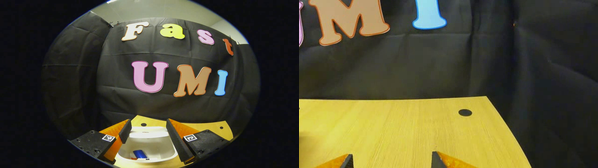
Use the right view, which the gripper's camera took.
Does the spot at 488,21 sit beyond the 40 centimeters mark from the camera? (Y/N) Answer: Y
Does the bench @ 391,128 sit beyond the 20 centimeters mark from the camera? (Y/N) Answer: Y
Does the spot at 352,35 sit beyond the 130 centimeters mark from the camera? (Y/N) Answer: N
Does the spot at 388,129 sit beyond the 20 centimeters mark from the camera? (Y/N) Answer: Y
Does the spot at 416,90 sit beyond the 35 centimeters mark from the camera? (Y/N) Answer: Y
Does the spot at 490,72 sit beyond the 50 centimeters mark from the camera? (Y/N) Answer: Y
